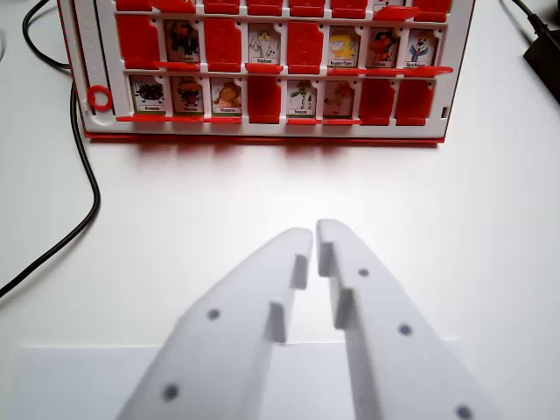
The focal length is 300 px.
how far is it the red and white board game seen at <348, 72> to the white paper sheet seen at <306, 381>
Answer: roughly 22.6 centimetres
